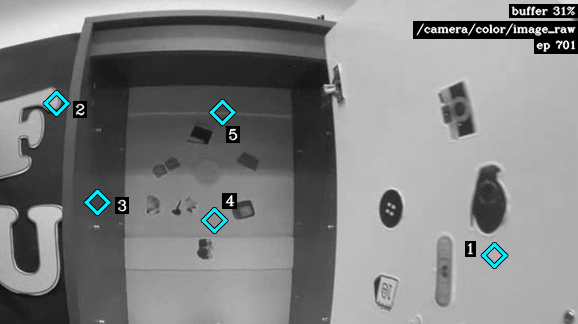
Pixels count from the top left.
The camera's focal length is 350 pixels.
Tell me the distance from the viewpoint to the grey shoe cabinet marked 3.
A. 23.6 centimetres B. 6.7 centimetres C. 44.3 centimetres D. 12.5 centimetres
C. 44.3 centimetres
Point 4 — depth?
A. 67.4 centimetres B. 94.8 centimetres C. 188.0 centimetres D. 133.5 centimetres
A. 67.4 centimetres
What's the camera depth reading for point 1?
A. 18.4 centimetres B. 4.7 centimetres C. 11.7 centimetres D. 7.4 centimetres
A. 18.4 centimetres
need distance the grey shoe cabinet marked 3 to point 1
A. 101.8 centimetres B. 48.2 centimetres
B. 48.2 centimetres
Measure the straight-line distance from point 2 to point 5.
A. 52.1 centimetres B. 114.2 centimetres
A. 52.1 centimetres
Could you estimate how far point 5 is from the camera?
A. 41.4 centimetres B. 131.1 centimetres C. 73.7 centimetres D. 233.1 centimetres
C. 73.7 centimetres
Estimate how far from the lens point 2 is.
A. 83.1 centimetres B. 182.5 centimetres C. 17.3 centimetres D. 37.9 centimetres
A. 83.1 centimetres
